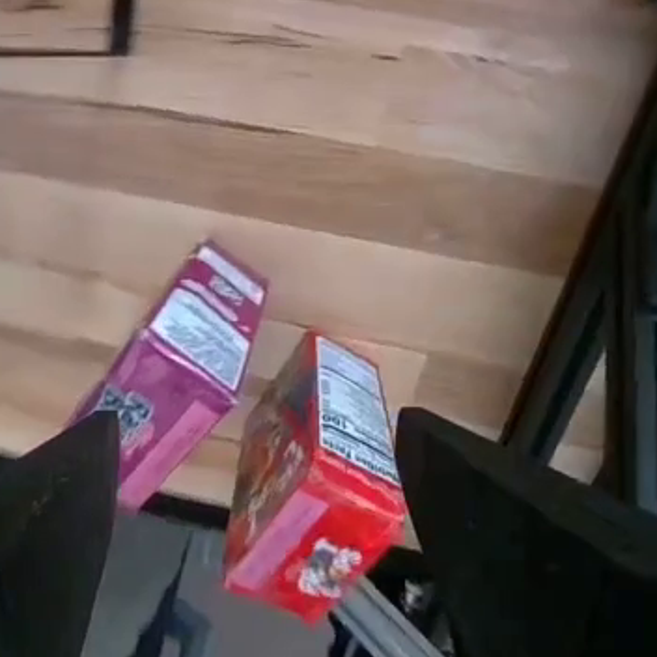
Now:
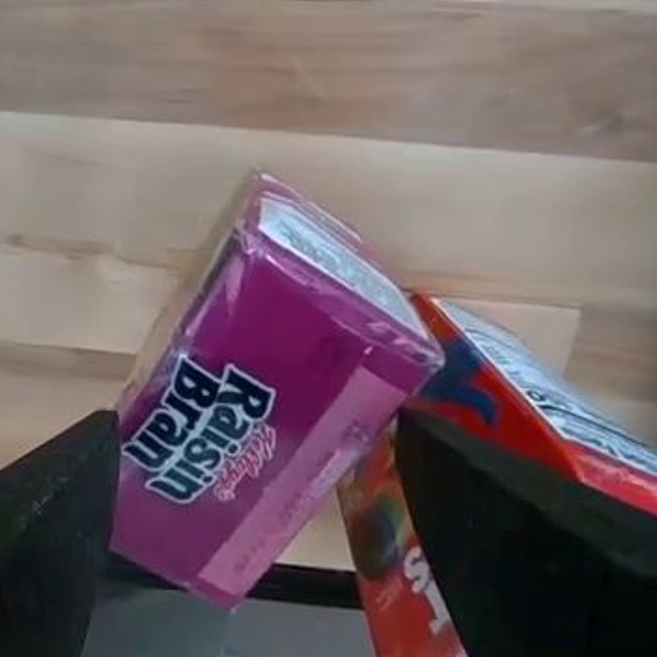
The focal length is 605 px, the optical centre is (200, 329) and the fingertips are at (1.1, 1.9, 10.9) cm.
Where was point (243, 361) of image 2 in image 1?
[138, 390]
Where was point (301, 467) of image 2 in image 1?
[164, 446]
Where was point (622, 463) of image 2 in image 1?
[351, 464]
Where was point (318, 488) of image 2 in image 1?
[173, 457]
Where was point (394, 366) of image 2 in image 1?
[213, 403]
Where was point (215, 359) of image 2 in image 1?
[124, 387]
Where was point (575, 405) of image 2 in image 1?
[353, 426]
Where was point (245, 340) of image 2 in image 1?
[139, 380]
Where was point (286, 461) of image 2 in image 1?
[157, 443]
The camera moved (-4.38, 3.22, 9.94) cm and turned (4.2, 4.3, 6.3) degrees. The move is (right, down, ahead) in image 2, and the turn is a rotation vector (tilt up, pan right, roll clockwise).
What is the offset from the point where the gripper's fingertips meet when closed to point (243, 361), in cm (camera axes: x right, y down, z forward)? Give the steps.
Match in image 1: (138, 390)
Lens distortion: small
Without the rotation = (138, 390) rotated by (-4.2, -4.3, -6.3) degrees = (101, 445)
Parallax in x = 101 - 243 = -142 px
Pixels from centre = 101 - 200 = -99 px
Depth = (focal length × move right - pixels from centre × move ahead) / parallax = (605 × (-4.38) - (-99) × 9.94) / (-142) = (-2649.9 - (-984.06)) / (-142) = -1665.84 / (-142) = 11.7 cm
Right of the camera = (x - centre x) × depth / focal length = (243 - 200) × 11.7 / 605 = 0.8 cm
Down from the camera = (y - centre y) × depth / focal length = (361 - 329) × 11.7 / 605 = 0.6 cm
From the fingertips = (right, down, depth) - fingertips = (0.8, 0.6, 11.7) - (1.1, 1.9, 10.9) = (-0.3, -1.3, 0.8) cm
Between the fingers? maybe
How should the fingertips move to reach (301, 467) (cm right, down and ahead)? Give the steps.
Match in image 1: (164, 446)
Lens distortion: small
Without the rotation = (164, 446) rotated by (-4.2, -4.3, -6.3) degrees = (133, 500)
Parallax in x = 133 - 301 = -168 px
Pixels from centre = 133 - 200 = -67 px
Depth = (focal length × move right - pixels from centre × move ahead) / parallax = (605 × (-4.38) - (-67) × 9.94) / (-168) = (-2649.9 - (-665.98)) / (-168) = -1983.92 / (-168) = 11.8 cm
Right of the camera = (x - centre x) × depth / focal length = (301 - 200) × 11.8 / 605 = 2.0 cm
Down from the camera = (y - centre y) × depth / focal length = (467 - 329) × 11.8 / 605 = 2.7 cm
From the fingertips = (right, down, depth) - fingertips = (2.0, 2.7, 11.8) - (1.1, 1.9, 10.9) = (0.9, 0.8, 0.9) cm
Between the fingers? maybe
